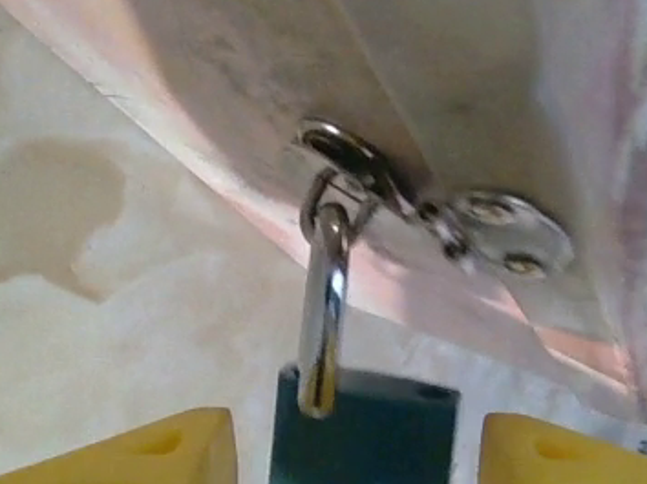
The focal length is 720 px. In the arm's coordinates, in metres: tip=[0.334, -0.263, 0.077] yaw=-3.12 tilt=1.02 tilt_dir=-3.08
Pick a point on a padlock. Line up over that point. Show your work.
Padlock: pixel (362, 464)
Where the gripper would land: (357, 449)
Offset right in the image ≈ -0.001 m
Offset up in the image ≈ -0.002 m
Image right, in the arm's axes = (cos(yaw), sin(yaw)) = (cos(-3.12), sin(-3.12)) = (-1.000, -0.022)
Image up, in the arm's axes = (-sin(yaw), cos(yaw)) = (0.022, -1.000)
Move = offset right * image right + offset up * image up = -0.001 * (-1.000, -0.022) + (-0.002) * (0.022, -1.000) = (0.001, 0.002) m
Target = tip + move = (0.334, -0.263) + (0.001, 0.002) = (0.335, -0.261) m
Length of the move = sqrt(0.001^2 + 0.002^2) = 0.002 m
Lined up to begin with (within 0.02 m)? 0.002 < 0.02, so yes
